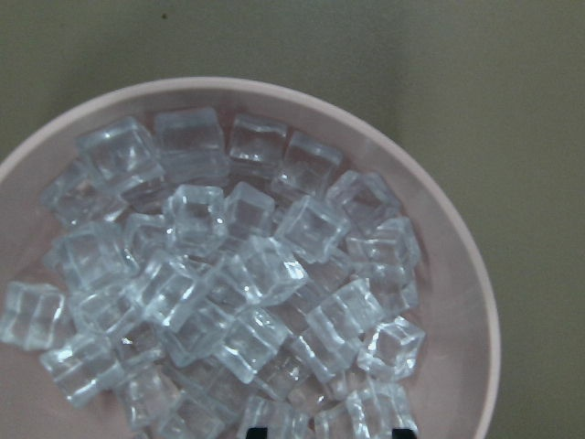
Along the camera's viewing axis, the point at (438, 288) is 7.0 in out.
Looking at the point at (89, 180) and the point at (382, 49), the one further back is the point at (382, 49).
The scene depth at the point at (66, 215) is 6.8 in.
The point at (356, 141) has a depth from the camera of 5.9 in.
The z-distance from the camera to the point at (31, 355) is 7.2 in.
The estimated depth of the point at (462, 415) from the camera is 6.6 in.
The 3D distance between the point at (356, 141) and the point at (66, 215) comes to 4.8 in.
A straight line from the point at (382, 49) to the point at (31, 355) would be 8.7 in long.
